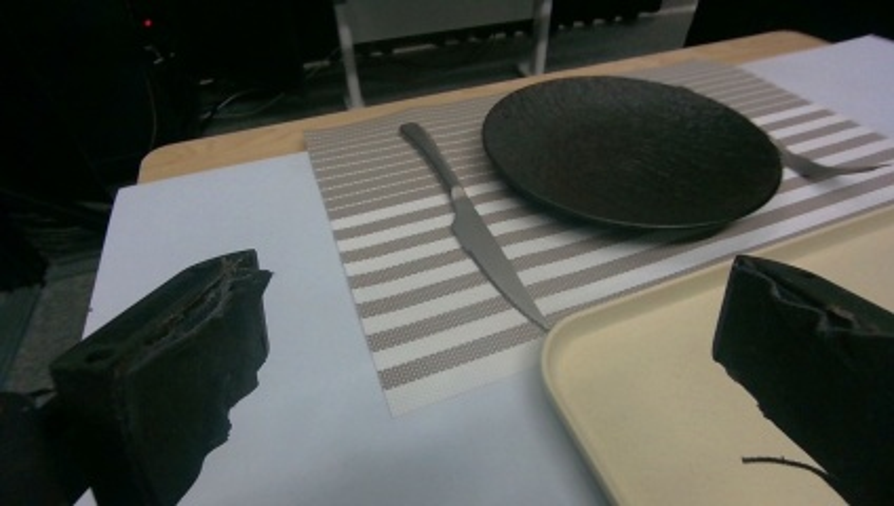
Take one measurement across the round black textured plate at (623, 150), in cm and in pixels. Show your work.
Actual size ~ 20.2 cm
Edge pixels: (488, 152), (776, 152)
Size in pixels = 776 - 488 = 288 px
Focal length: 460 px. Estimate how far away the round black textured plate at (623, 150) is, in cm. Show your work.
Distance = focal length * actual size / size in pixels = 460 * 20.2 / 288 = 32.3 cm
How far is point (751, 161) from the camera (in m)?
0.32
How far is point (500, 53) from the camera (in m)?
2.15
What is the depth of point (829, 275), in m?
0.26
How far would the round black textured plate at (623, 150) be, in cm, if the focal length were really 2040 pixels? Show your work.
Distance = focal length * actual size / size in pixels = 2040 * 20.2 / 288 = 143.1 cm
